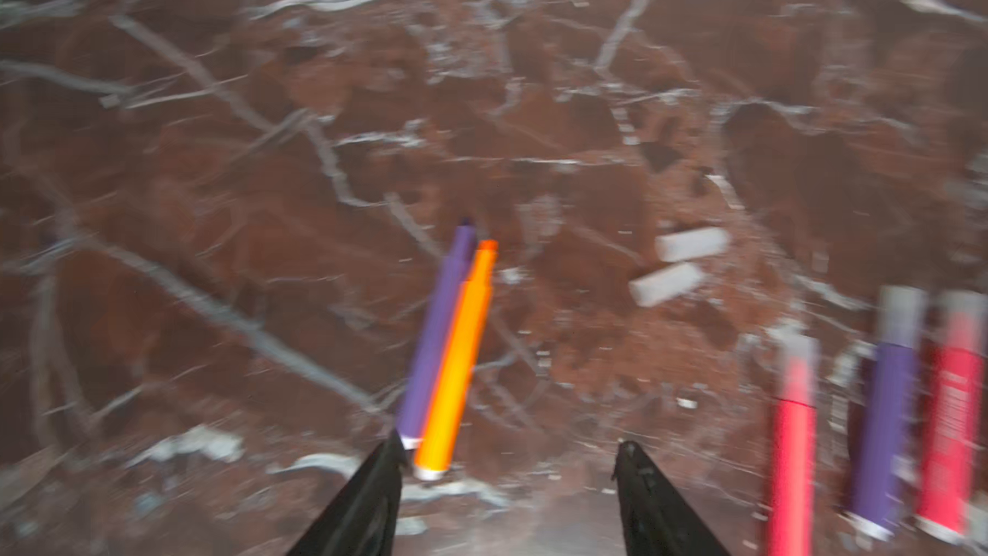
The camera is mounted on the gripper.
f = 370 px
Taking the gripper as zero, is the translucent pen cap at x=901, y=304's sideways error toward the camera's left or right?
a. right b. left
a.

Swiping on a touchscreen showing this image from the pink-red pen at x=795, y=413 straight over to the purple pen at x=428, y=358, would the swipe go right or left?
a. left b. right
a.

After flipping this image so left swaps with right, is the translucent pen cap at x=901, y=304 on the left or right?
a. left b. right
a.

In pixel coordinates with the origin at the top-left and y increasing downward, which has the larger y value: the orange pen at x=468, y=327 or the pink-red pen at x=795, y=413?
a. the pink-red pen b. the orange pen
a.

Would a robot be mistaken if it reported that the pink-red pen at x=795, y=413 appears right of the orange pen at x=468, y=327 in the camera image?
a. yes b. no
b.

Viewed upside down, would the pink-red pen at x=795, y=413 look higher in the photo than the translucent pen cap at x=901, y=304?
a. no b. yes
b.

